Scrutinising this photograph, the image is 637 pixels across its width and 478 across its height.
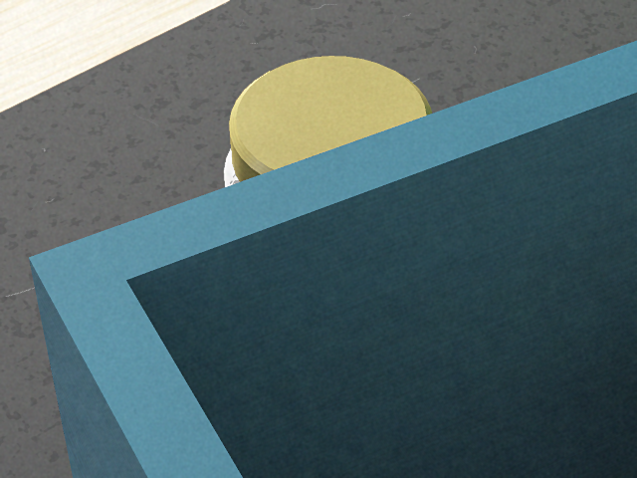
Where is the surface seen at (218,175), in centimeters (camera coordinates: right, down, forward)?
(-3.8, -2.4, 64.8)

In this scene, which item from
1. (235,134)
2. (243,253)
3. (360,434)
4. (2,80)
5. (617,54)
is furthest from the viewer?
(2,80)

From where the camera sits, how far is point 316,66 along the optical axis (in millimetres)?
484

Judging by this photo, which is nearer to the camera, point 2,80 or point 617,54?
point 617,54

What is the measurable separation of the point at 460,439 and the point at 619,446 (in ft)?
0.187

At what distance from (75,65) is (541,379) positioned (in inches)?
65.77

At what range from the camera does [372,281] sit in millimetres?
341

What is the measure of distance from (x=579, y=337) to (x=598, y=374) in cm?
1.9

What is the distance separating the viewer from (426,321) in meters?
0.358

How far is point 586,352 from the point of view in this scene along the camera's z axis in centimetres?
39.5

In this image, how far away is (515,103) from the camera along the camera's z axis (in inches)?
13.36

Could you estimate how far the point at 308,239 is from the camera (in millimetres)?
323

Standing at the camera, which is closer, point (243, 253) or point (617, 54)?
point (243, 253)

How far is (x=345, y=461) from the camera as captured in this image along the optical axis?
0.378 m

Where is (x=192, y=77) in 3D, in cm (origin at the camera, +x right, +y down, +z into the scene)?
(-5.1, -6.5, 68.9)

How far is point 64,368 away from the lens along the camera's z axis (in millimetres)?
319

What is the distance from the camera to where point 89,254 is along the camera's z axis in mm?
312

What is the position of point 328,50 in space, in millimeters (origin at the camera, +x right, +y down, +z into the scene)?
(4, -77, 699)

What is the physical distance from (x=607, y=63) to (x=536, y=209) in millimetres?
33

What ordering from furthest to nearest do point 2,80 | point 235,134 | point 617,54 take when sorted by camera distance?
point 2,80
point 235,134
point 617,54

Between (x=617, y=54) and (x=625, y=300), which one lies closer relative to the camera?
(x=617, y=54)

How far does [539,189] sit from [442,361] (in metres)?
0.047

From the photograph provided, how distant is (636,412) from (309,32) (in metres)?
0.322
